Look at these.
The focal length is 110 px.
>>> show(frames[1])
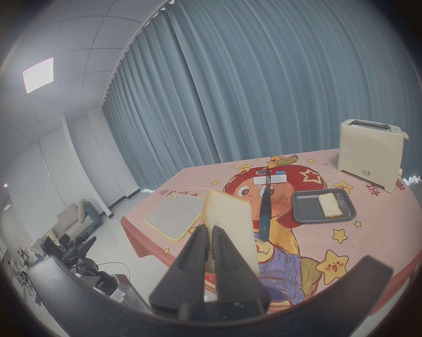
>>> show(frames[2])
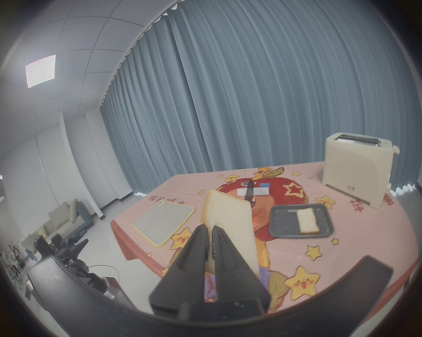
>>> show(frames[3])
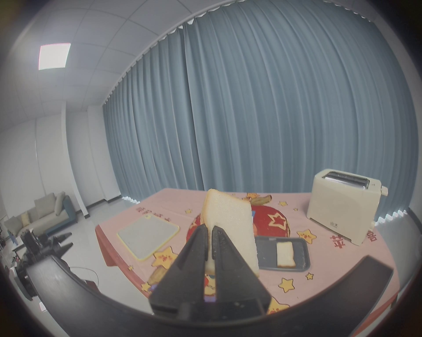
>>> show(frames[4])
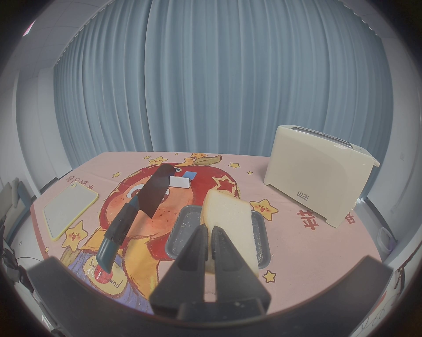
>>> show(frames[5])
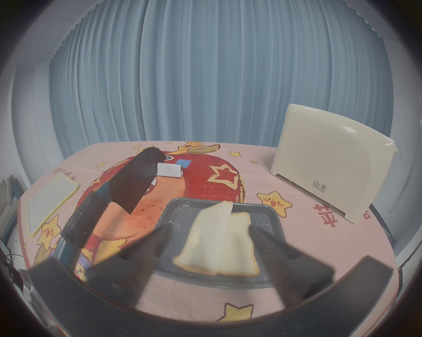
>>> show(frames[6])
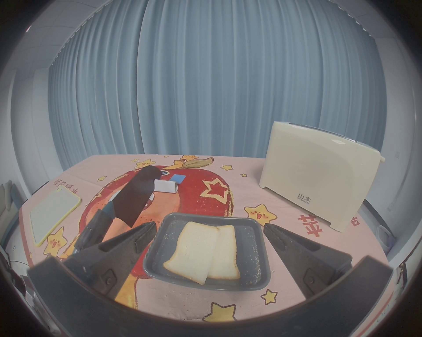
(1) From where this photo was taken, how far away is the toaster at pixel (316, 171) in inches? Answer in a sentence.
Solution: In this image, the depth of the toaster at pixel (316, 171) is roughly 6.0 in.
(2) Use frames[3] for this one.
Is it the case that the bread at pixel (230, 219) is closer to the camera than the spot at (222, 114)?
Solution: yes
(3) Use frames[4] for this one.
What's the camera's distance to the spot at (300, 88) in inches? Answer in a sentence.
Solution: As far as I can tell, the spot at (300, 88) is 24.6 in from the camera.
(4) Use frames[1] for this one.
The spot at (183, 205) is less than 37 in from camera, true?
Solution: yes
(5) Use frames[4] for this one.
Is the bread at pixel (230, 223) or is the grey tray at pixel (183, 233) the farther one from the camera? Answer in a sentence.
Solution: For the bread at pixel (230, 223) versus the grey tray at pixel (183, 233), the deeper object is the grey tray.
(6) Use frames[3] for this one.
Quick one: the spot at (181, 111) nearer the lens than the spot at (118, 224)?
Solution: no
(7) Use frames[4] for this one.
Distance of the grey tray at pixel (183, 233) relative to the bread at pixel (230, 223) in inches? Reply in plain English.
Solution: Straight-line distance, the bread at pixel (230, 223) to the grey tray at pixel (183, 233): 4.7 in.
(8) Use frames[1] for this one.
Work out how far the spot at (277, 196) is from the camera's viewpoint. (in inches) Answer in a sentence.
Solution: Along the camera's viewing axis, the spot at (277, 196) is 11.9 in out.
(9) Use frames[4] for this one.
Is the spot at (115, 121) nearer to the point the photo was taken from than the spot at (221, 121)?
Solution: no
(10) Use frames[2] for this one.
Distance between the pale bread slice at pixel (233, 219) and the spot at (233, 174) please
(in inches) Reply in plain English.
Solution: Straight-line distance, the pale bread slice at pixel (233, 219) to the spot at (233, 174): 20.3 in.
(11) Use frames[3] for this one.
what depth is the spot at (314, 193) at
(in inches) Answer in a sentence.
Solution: Seen from the camera, the spot at (314, 193) lies at a depth of 11.2 in.
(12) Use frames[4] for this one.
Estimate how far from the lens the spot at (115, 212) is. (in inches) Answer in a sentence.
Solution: The depth of the spot at (115, 212) is 8.0 in.
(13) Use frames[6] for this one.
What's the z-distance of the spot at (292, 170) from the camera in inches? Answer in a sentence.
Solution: Relative to the camera, the spot at (292, 170) sits at a depth of 7.5 in.
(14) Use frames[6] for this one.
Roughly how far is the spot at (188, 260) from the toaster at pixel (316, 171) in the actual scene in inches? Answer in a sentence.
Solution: The spot at (188, 260) and the toaster at pixel (316, 171) are 9.3 in apart.
